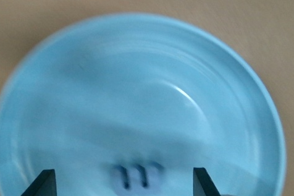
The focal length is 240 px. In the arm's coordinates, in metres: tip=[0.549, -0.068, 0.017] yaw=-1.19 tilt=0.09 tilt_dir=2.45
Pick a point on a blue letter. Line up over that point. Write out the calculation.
Blue letter: pixel (138, 176)
Where the gripper would land: (127, 164)
Gap right in the image ≈ 0.007 m
Gap up in the image ≈ -0.008 m
Image right, in the arm's axes = (cos(yaw), sin(yaw)) = (cos(-1.19), sin(-1.19)) = (0.372, -0.928)
Image up, in the arm's axes = (-sin(yaw), cos(yaw)) = (0.928, 0.372)
Move = gap right × image right + gap up × image up = 0.007 × (0.372, -0.928) + (-0.008) × (0.928, 0.372) = (-0.005, -0.009) m
Target = tip + move = (0.549, -0.068) + (-0.005, -0.009) = (0.544, -0.077) m
Length of the move = √((-0.005)² + (-0.009)²) = 0.010 m
Lined up before the move (within 0.02 m)? 0.010 < 0.02, so yes
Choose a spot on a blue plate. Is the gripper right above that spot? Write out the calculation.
Blue plate: pixel (238, 112)
Where the gripper would land: (127, 164)
Gap right in the image ≈ 0.077 m
Gap up in the image ≈ 0.042 m
Image right, in the arm's axes = (cos(yaw), sin(yaw)) = (cos(-1.19), sin(-1.19)) = (0.372, -0.928)
Image up, in the arm's axes = (-sin(yaw), cos(yaw)) = (0.928, 0.372)
Move = gap right × image right + gap up × image up = 0.077 × (0.372, -0.928) + 0.042 × (0.928, 0.372) = (0.068, -0.056) m
Target = tip + move = (0.549, -0.068) + (0.068, -0.056) = (0.617, -0.124) m
Length of the move = √(0.068² + (-0.056)²) = 0.088 m
Lined up (within 0.02 m)? 0.088 ≥ 0.02, so no
